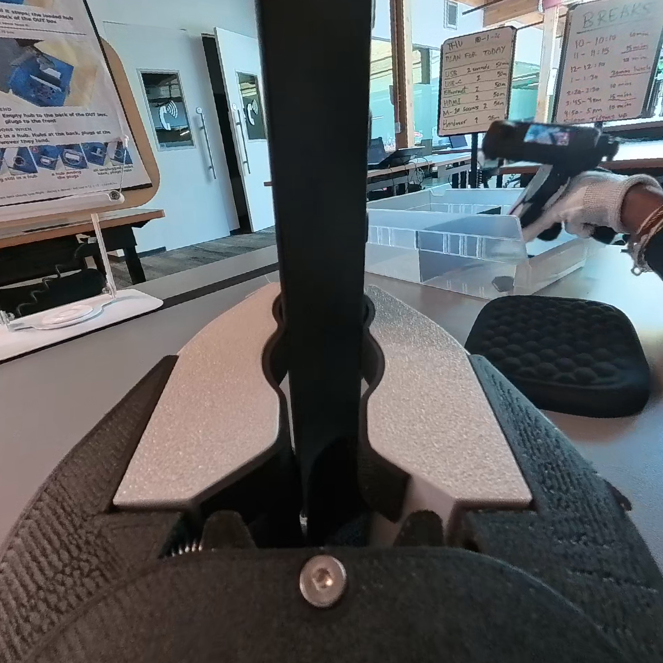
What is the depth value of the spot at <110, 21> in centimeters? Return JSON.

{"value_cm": 376.7}

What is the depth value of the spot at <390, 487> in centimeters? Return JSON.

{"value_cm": 7.2}

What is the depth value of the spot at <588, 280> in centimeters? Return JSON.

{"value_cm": 47.8}

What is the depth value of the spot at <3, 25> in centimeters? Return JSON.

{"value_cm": 43.7}

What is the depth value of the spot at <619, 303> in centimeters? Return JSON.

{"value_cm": 41.0}

